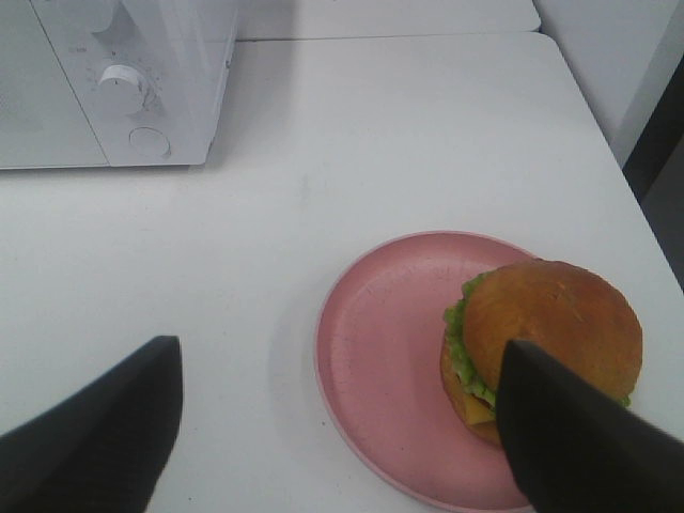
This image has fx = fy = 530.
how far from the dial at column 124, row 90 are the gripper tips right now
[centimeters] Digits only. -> 39.1
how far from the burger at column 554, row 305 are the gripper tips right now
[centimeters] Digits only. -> 20.4
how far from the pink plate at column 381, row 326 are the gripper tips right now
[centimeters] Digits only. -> 28.8
